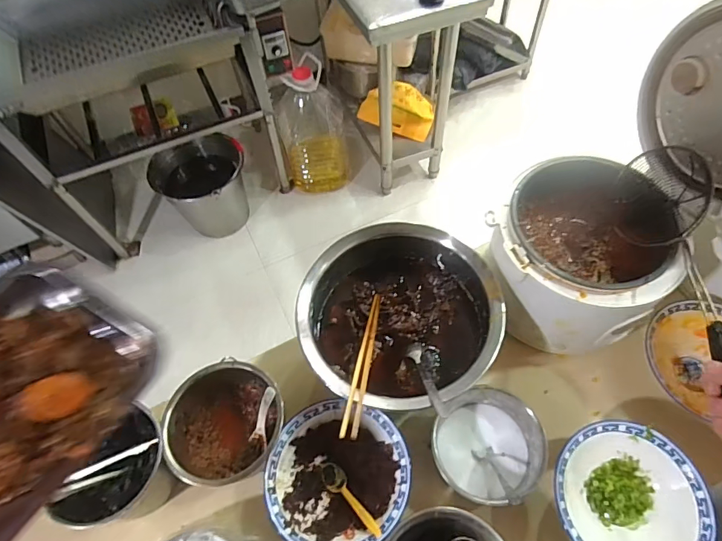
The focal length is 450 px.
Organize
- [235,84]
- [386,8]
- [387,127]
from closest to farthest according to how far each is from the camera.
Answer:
[386,8], [387,127], [235,84]

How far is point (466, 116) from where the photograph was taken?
6.773 feet

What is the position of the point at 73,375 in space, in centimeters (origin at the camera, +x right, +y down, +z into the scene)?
(-26.5, 9.7, 43.0)

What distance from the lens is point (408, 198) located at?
6.123 ft

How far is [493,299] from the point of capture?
631mm

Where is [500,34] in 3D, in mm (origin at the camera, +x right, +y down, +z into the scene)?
(674, -1138, 2112)

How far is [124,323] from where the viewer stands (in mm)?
460

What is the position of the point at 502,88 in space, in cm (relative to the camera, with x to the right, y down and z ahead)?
(68.1, -87.4, 210.7)

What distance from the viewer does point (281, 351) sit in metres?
0.739

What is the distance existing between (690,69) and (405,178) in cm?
133.8

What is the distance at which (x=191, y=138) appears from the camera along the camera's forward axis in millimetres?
1655

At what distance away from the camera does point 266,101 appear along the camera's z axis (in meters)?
1.466

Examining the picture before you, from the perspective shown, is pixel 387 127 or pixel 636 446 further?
pixel 387 127

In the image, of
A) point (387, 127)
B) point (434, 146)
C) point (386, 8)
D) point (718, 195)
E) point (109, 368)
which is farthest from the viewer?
point (434, 146)

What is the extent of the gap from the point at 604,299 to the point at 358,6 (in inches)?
41.59

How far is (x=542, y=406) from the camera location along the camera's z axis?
0.692 meters

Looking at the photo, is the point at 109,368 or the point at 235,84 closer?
the point at 109,368

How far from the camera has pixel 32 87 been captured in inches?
50.01

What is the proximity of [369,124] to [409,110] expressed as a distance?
0.543 feet

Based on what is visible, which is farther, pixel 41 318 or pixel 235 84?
pixel 235 84

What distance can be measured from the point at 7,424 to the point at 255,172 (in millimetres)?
1594

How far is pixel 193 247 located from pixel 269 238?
0.957 feet

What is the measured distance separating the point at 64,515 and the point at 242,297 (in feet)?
3.591
